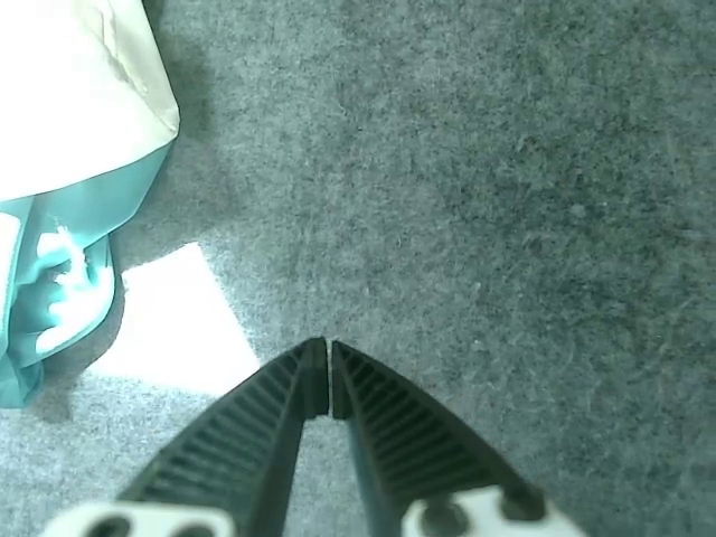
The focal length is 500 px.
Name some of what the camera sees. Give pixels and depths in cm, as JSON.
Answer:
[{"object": "cream shirt", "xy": [67, 91], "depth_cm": 18.3}, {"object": "teal shirt", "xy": [62, 270], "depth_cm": 23.8}]

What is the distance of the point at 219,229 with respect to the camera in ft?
0.832

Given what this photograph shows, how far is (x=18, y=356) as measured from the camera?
0.237 meters

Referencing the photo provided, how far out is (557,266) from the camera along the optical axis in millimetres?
247

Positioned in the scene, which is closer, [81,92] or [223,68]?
[81,92]

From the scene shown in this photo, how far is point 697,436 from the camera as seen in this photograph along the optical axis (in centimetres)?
24.9

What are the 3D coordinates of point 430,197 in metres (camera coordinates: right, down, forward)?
(0.037, -0.035, 0.248)

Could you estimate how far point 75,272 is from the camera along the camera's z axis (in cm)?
24.0

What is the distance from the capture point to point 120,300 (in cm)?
25.9

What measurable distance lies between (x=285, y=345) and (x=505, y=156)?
14.3 cm

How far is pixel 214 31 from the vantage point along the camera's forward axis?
0.248 metres

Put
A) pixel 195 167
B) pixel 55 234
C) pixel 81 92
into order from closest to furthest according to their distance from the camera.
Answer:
pixel 81 92, pixel 55 234, pixel 195 167

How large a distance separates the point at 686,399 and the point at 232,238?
0.780 ft

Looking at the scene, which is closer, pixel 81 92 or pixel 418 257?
pixel 81 92

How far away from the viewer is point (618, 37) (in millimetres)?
239

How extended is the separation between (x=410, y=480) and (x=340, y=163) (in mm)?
187

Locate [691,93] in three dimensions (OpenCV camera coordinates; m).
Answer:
(0.159, -0.083, 0.239)

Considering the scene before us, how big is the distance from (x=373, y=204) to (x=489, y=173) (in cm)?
5.8
